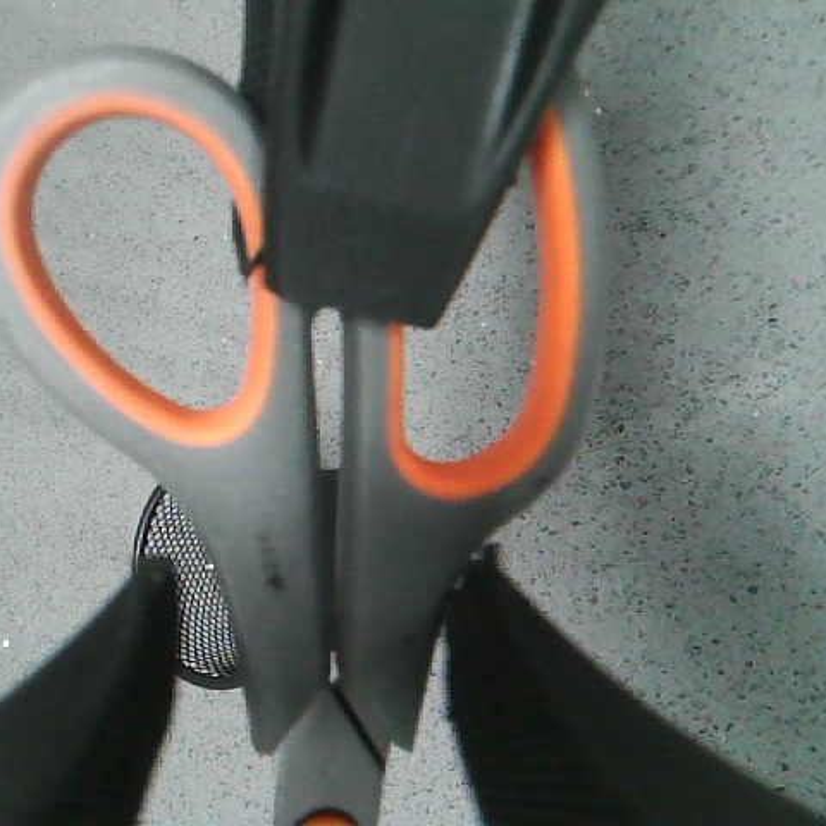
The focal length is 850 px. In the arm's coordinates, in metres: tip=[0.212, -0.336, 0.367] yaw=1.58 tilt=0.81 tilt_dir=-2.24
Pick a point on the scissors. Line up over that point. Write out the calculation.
Scissors: at (284, 518)
Where the gripper would land: (314, 620)
Error right in the picture: about 0.010 m, after correcting for the viewing angle (in raw pixels, the point is left of the landing spot)
Error up in the picture: about 0.015 m
Picture right, in the arm's axes = (cos(yaw), sin(yaw)) = (cos(1.58), sin(1.58)) = (-0.009, 1.000)
Picture up, in the arm's axes = (-sin(yaw), cos(yaw)) = (-1.000, -0.009)
Move = error right * picture right + error up * picture up = 0.010 * (-0.009, 1.000) + 0.015 * (-1.000, -0.009) = (-0.015, 0.010) m
Target = tip + move = (0.212, -0.336) + (-0.015, 0.010) = (0.197, -0.326) m
Distance to move = sqrt((-0.015)^2 + 0.010^2) = 0.018 m
Lined up already (within 0.02 m)? 0.018 < 0.02, so yes
